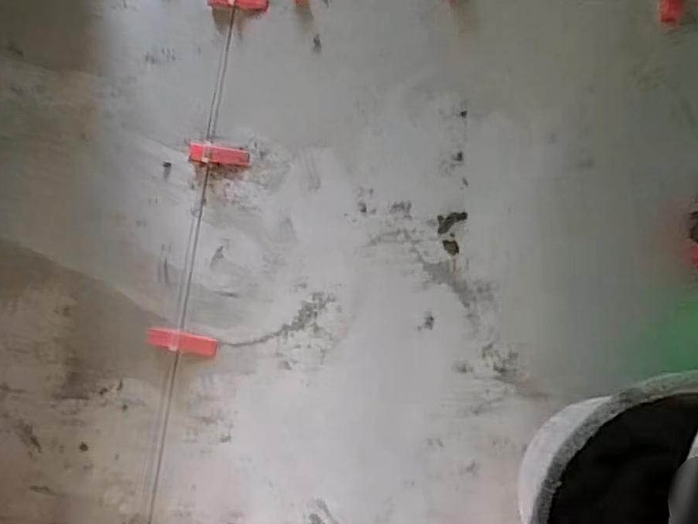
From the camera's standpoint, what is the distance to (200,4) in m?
0.845

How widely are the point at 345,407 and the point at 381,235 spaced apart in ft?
0.769

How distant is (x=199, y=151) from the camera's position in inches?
32.18

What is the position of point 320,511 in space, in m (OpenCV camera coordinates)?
(-0.037, 0.322, 0.756)

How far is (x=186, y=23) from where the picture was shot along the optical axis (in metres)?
0.842

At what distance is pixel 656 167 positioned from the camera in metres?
0.797

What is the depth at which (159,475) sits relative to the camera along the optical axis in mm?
775

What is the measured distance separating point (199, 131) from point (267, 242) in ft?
0.609

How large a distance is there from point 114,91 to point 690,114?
79.1 centimetres

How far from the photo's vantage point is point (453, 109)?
0.802 meters

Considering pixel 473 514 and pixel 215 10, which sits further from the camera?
pixel 215 10

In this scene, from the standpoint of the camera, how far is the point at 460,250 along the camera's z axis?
78.2 centimetres

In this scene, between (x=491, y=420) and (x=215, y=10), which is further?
(x=215, y=10)

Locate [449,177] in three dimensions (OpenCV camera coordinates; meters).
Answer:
(0.135, -0.114, 0.790)

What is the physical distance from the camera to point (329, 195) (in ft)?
2.628

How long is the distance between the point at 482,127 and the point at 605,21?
0.207 m

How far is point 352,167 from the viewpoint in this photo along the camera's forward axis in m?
0.808

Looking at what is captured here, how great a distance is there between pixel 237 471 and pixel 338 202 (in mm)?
380

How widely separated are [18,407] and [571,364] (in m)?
0.745

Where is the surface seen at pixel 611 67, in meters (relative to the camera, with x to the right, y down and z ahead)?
(0.348, -0.258, 0.779)
